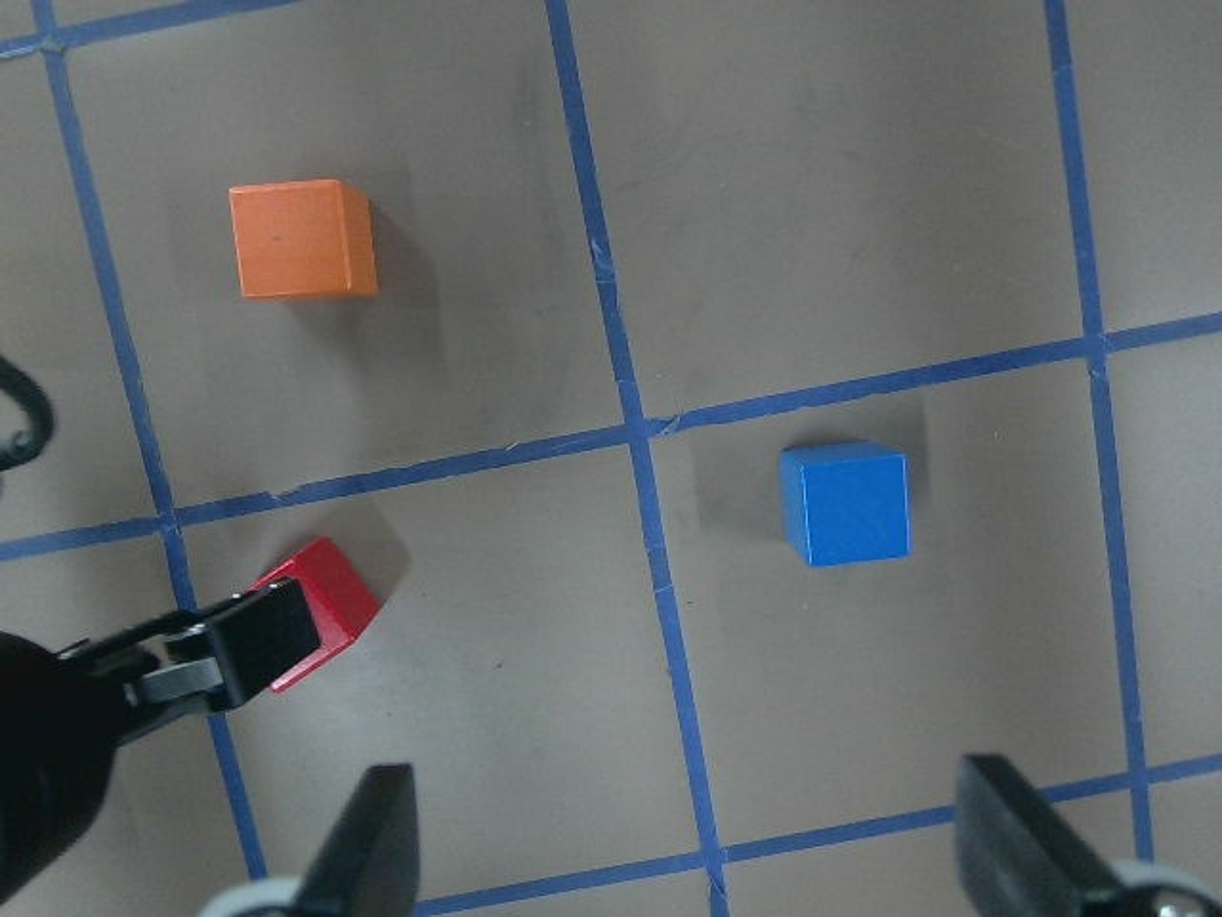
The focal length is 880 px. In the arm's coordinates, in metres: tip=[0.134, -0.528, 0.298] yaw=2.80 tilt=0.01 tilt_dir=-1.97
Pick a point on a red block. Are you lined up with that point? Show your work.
Red block: pixel (340, 602)
Where the gripper would land: (640, 525)
Gap right in the picture ≈ -0.145 m
Gap up in the picture ≈ -0.029 m
Picture right, in the arm's axes = (cos(yaw), sin(yaw)) = (cos(2.80), sin(2.80)) = (-0.942, 0.335)
Picture up, in the arm's axes = (-sin(yaw), cos(yaw)) = (-0.335, -0.942)
Move = gap right × picture right + gap up × picture up = -0.145 × (-0.942, 0.335) + (-0.029) × (-0.335, -0.942) = (0.146, -0.021) m
Goal = tip + move = (0.134, -0.528) + (0.146, -0.021) = (0.280, -0.549) m
Distance to move = √(0.146² + (-0.021)²) = 0.148 m
Lined up (within 0.02 m)? 0.148 ≥ 0.02, so no
